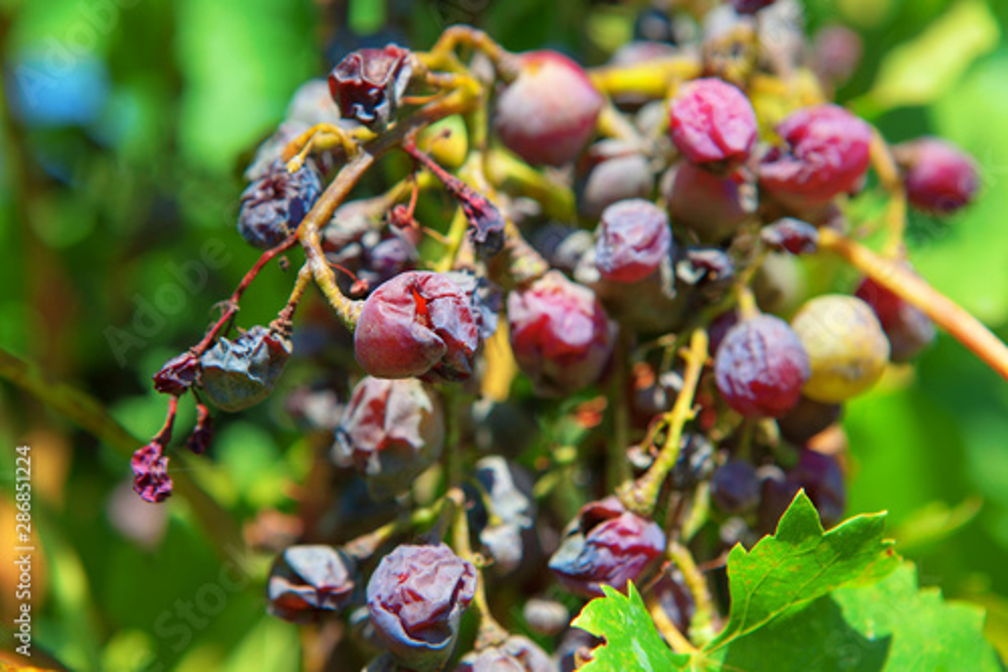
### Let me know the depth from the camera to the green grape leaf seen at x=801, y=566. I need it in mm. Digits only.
177

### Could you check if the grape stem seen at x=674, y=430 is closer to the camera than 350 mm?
Yes

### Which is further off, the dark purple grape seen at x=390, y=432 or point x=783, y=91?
point x=783, y=91

